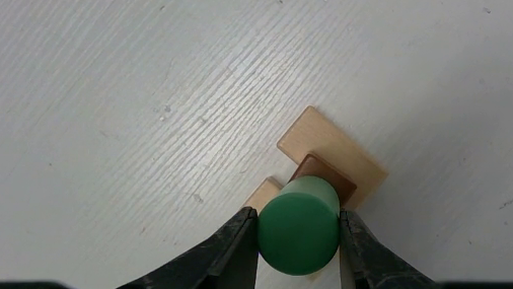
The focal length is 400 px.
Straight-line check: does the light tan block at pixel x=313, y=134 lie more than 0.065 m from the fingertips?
Yep
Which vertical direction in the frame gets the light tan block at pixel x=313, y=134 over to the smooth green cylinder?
Down
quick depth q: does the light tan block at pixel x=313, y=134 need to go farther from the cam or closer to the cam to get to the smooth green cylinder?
Closer
